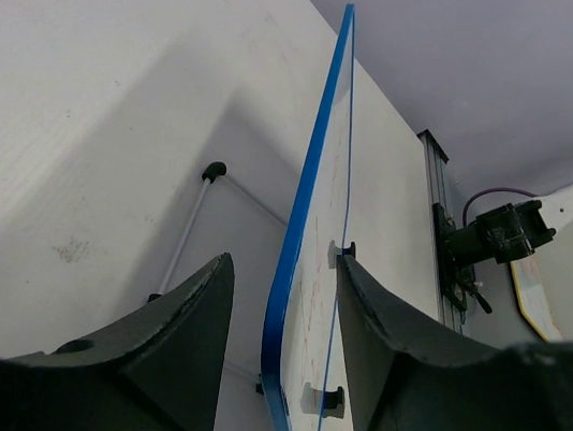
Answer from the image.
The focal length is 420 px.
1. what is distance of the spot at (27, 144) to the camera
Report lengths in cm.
~24.9 cm
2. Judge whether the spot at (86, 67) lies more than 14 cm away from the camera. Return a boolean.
true
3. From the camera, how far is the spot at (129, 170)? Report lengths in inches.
~11.6 in
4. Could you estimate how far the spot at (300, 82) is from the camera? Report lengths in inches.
~21.8 in
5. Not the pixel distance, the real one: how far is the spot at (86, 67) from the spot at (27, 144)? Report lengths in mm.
~84 mm
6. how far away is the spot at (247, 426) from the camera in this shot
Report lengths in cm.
~28.1 cm
